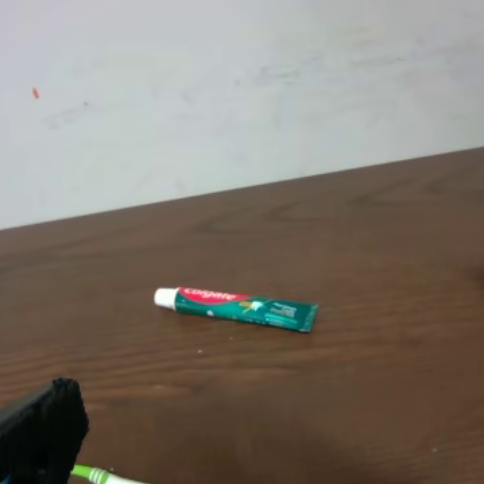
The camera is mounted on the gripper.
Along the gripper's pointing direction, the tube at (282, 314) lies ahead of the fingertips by 9.0 in.
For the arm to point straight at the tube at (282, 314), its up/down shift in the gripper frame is 5.5 in down.
